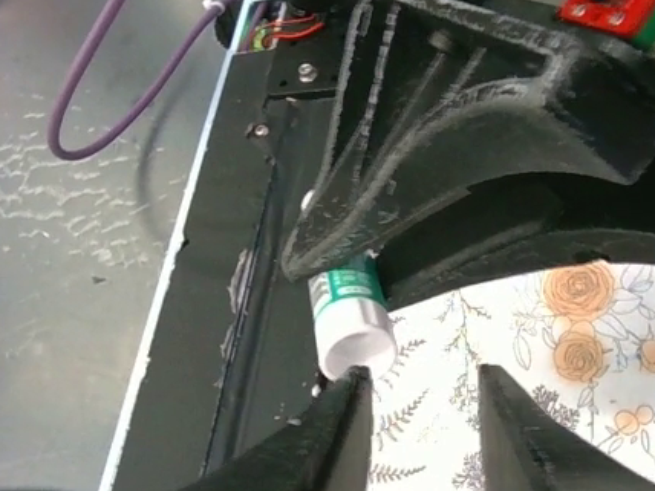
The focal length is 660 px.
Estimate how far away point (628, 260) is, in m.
0.14
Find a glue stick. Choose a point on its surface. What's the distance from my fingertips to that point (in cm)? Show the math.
Where the fingertips would meet: pixel (423, 381), depth ≈ 14.9 cm
Glue stick: pixel (351, 315), depth ≈ 16.2 cm
Forward = object depth − fingertip depth = 16.2 − 14.9 = 1.3 cm
Right of the fingertips ≈ -1.8 cm
Down from the fingertips ≈ -1.4 cm
Total distance = √(forward² + right² + down²) = √(1.3² + (-1.8)² + (-1.4)²) = 2.6 cm
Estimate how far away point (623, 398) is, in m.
0.34
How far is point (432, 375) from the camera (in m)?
0.37
